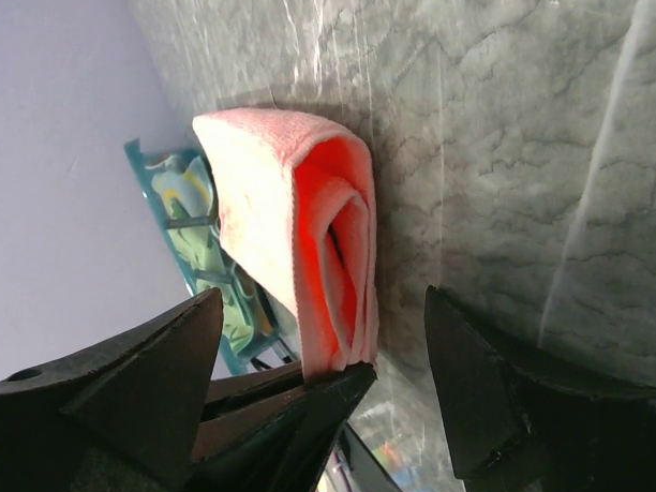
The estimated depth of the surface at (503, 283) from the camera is 112 millimetres.
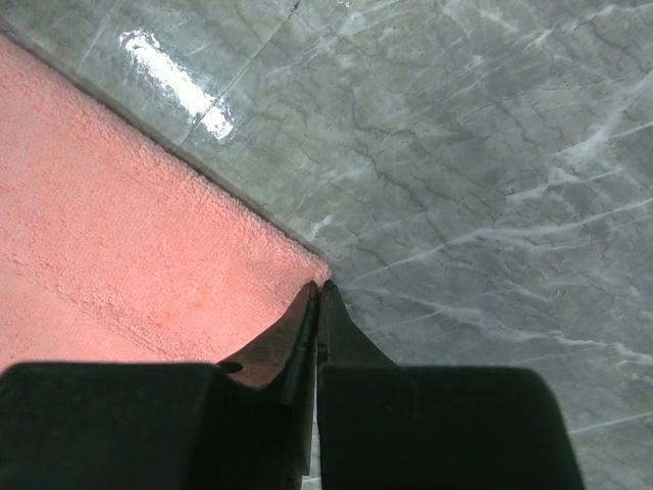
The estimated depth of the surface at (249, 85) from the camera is 122 millimetres.
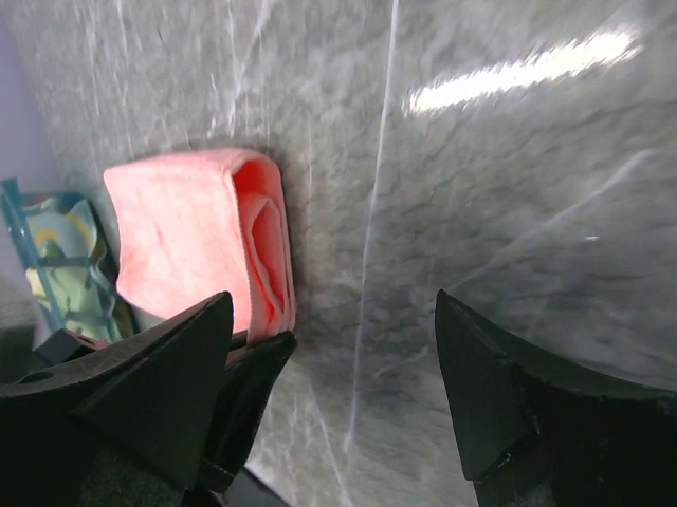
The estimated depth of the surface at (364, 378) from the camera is 214 millimetres.
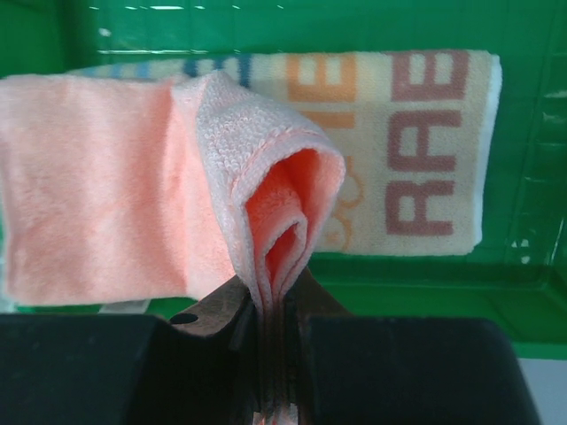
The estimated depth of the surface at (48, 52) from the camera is 213 millimetres.
